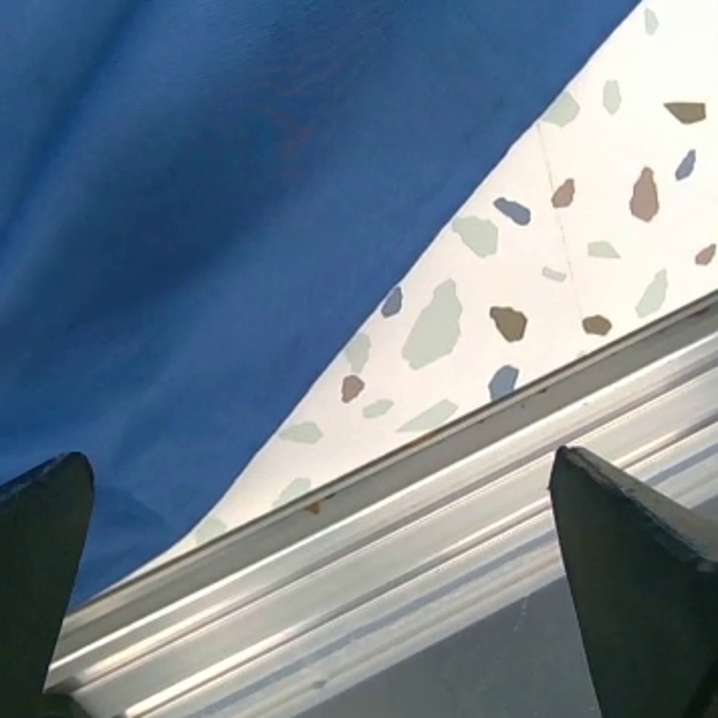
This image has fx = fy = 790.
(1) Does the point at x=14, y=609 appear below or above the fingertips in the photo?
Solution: below
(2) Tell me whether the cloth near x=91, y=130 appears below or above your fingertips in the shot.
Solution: above
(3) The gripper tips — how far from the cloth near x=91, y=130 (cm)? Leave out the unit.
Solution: 12.5
